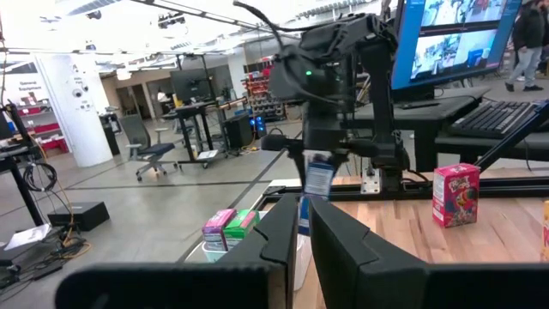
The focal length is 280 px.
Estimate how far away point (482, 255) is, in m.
0.46
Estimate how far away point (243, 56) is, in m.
4.96
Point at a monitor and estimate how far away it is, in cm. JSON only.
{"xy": [452, 31], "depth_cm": 83.6}
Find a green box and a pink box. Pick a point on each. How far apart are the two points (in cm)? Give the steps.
Green box: pixel (244, 221), depth ≈ 48.3 cm
Pink box: pixel (456, 177), depth ≈ 50.9 cm
Difference in the image plane ≈ 39.5 cm
Depth difference = 50.9 - 48.3 = 2.6 cm
Total distance = √(difference in the image plane² + depth difference²) = √(39.5² + 2.6²) = 39.6 cm
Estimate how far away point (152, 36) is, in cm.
451.8
